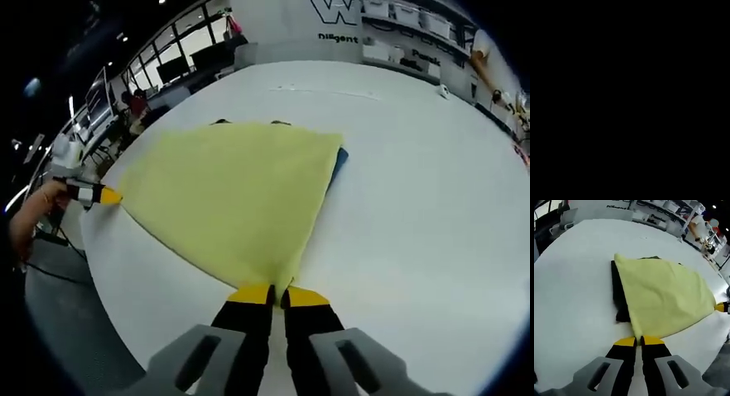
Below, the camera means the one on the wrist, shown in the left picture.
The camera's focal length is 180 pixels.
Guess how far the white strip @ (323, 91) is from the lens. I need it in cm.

33.2 centimetres

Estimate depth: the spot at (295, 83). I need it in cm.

40.0 centimetres

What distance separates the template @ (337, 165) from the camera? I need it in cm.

17.7 centimetres

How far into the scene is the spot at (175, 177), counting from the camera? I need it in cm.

22.2 centimetres

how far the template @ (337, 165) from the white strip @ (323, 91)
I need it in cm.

27.8 centimetres

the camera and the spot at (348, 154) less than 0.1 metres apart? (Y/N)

N

